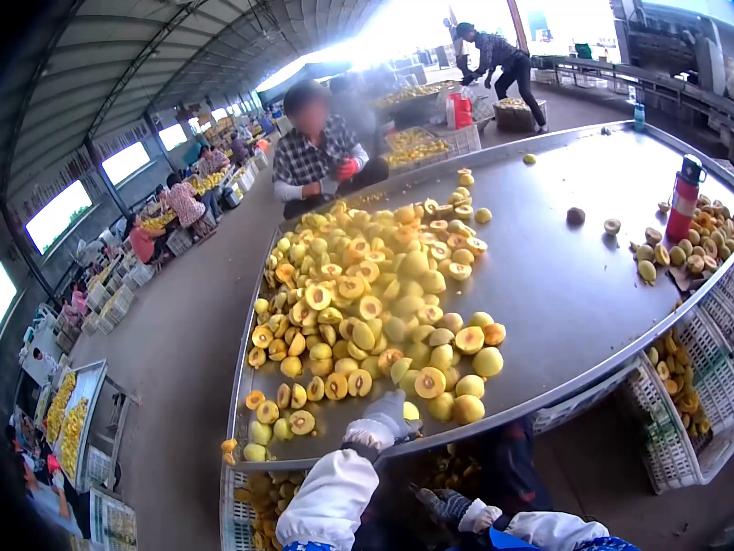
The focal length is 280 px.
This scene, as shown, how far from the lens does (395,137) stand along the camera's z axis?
231.7 centimetres

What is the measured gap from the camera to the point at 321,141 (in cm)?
129.7

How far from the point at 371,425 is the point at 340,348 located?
286 mm

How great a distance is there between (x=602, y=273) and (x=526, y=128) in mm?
2386

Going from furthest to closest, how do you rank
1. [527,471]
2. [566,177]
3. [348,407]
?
[566,177], [348,407], [527,471]

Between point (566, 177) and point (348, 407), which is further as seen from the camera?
point (566, 177)

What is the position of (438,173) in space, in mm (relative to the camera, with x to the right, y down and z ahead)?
(323, -467, 1204)

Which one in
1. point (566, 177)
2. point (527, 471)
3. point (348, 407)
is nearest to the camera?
point (527, 471)

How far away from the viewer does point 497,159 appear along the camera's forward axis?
1136 mm

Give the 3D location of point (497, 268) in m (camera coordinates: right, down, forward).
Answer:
(0.361, -0.020, 0.728)

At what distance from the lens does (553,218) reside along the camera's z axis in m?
0.77

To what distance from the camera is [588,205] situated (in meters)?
0.74

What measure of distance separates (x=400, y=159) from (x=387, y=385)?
5.406 ft

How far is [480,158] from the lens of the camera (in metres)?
1.19

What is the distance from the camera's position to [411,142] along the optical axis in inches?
84.55

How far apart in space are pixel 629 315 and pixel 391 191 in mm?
1062

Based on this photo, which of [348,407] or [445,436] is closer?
[445,436]

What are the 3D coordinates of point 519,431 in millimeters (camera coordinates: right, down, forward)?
(264, 283, 394)

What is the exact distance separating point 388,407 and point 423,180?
1.02 metres

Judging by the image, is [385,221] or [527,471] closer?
[527,471]

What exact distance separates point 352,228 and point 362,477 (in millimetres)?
799

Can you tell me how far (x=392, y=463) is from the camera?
62.4cm

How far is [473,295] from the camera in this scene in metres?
0.70
